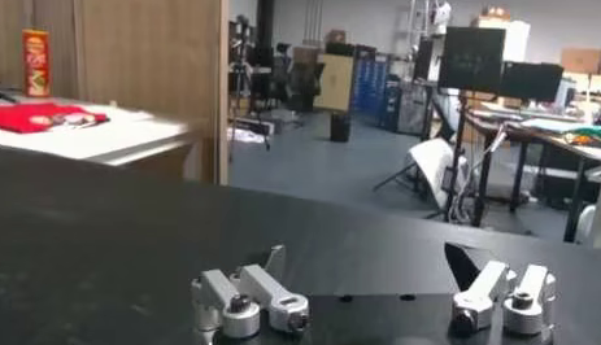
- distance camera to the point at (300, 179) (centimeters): 361.8
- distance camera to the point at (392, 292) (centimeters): 41.9
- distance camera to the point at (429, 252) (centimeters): 50.9
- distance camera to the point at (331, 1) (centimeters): 743.6
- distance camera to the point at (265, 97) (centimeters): 652.1
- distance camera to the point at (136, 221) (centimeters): 54.6
